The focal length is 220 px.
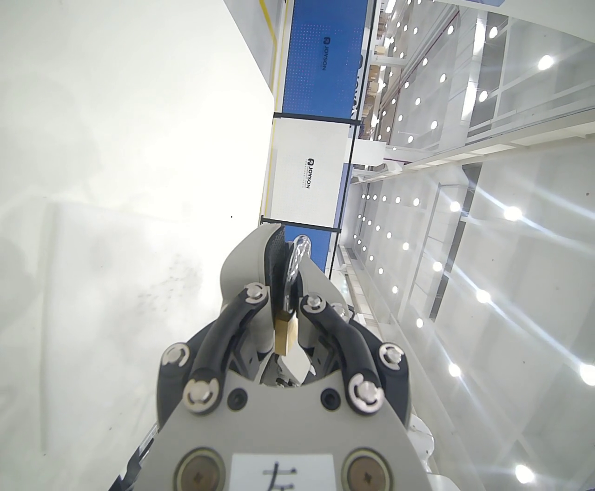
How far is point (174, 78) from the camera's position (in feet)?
0.745

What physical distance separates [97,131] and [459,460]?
10.765 metres

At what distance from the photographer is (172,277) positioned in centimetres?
29.1

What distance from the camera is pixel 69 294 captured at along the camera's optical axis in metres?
0.161

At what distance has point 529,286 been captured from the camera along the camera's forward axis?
18.801 ft

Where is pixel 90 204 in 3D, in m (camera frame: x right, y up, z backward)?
(-0.157, 0.032, -0.168)

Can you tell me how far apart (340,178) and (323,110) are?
89.1cm

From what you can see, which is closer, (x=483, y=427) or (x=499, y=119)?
(x=483, y=427)

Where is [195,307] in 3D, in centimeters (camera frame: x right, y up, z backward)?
(-15.9, -10.4, -37.3)

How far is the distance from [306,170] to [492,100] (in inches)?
354.56

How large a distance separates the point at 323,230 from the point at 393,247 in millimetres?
8790

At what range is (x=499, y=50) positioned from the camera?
672.5 centimetres

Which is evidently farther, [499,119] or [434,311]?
[434,311]

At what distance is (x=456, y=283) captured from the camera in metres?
7.912

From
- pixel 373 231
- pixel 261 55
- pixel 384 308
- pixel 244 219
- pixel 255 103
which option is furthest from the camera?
pixel 373 231

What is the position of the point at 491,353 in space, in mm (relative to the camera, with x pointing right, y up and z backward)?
(6095, -3270, -6280)

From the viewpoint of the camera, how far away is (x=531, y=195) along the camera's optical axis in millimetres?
5990

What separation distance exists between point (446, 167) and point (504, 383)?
309.69 inches

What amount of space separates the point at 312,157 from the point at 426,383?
9615 mm

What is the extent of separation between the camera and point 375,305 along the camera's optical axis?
10909 millimetres

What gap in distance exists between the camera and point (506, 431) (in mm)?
5276

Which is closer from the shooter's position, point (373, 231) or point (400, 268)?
point (400, 268)

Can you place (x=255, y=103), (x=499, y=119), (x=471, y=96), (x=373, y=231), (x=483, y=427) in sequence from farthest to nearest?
(x=373, y=231), (x=471, y=96), (x=499, y=119), (x=483, y=427), (x=255, y=103)
